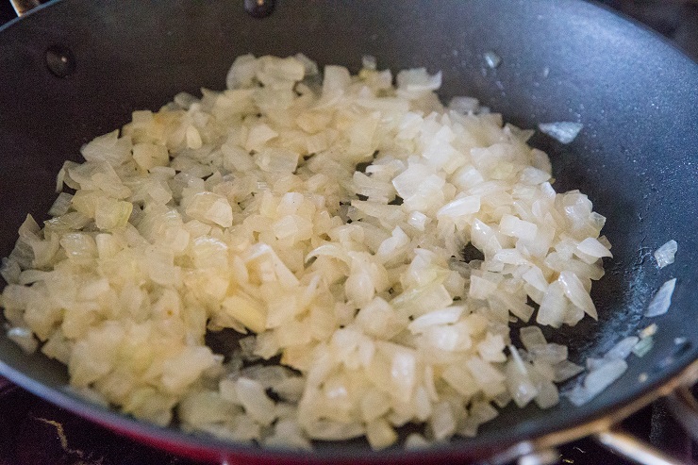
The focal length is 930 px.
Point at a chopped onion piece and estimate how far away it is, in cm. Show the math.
Pixel: (561, 130)
Edges: (538, 127), (579, 131)
Size in the image = sqrt((579 - 538)^2 + (131 - 127)^2) = 41 px
Physical size ≈ 1.6 cm
Depth = focal length * physical size / size in the image = 930 * 1.6 / 41 = 36.3 cm
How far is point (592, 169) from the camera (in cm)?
34.7
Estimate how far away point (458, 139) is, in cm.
34.8
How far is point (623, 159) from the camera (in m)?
0.341
